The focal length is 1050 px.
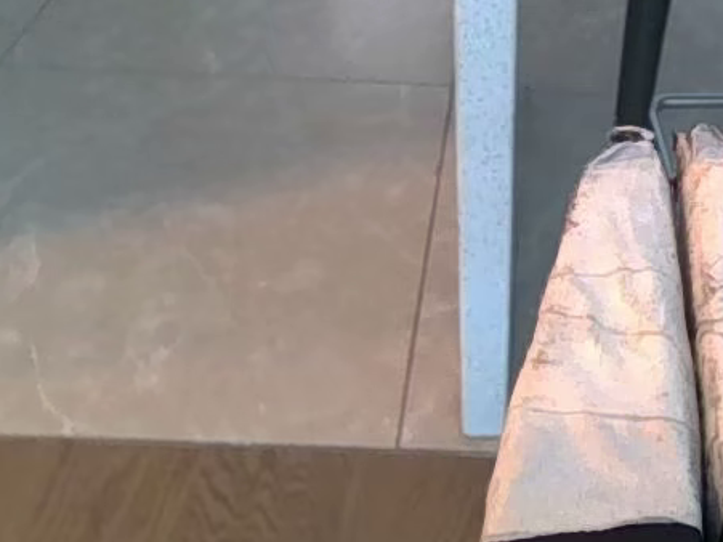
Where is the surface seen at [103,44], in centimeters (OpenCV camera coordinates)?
(-35.8, -32.6, 157.4)

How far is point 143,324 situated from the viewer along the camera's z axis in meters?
1.147

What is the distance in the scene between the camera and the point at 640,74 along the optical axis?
104.8cm

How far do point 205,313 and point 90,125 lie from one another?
1.312 ft

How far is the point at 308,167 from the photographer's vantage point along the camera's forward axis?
1335 millimetres

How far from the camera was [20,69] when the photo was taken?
60.21 inches

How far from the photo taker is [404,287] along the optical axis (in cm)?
116.0

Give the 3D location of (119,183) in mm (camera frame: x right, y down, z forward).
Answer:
(-281, -106, 1327)

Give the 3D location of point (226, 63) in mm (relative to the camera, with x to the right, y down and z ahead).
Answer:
(-182, -294, 1525)

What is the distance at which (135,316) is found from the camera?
3.794 ft

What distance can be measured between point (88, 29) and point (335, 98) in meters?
0.409

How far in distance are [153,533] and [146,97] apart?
694 millimetres

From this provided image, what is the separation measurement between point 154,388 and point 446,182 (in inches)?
17.14

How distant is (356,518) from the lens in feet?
3.112

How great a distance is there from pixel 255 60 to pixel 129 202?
34.1 centimetres

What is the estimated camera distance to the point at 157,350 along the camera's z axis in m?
1.119

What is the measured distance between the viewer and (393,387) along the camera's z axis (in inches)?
41.54

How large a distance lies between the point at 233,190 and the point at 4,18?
1.865ft
